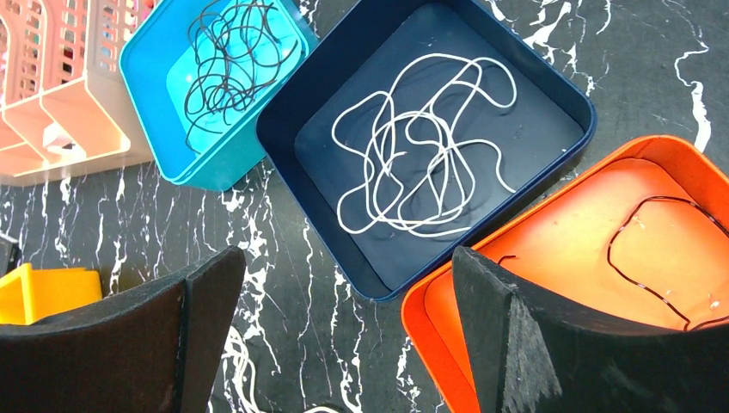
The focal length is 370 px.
Measuring x from the photo's centre, increasing to the right, is the orange tray at (671, 245)'s horizontal error negative or positive? positive
The orange tray at (671, 245) should sit in the middle of the final image. Adding canvas is not allowed, only trimming: which side, right or left? left
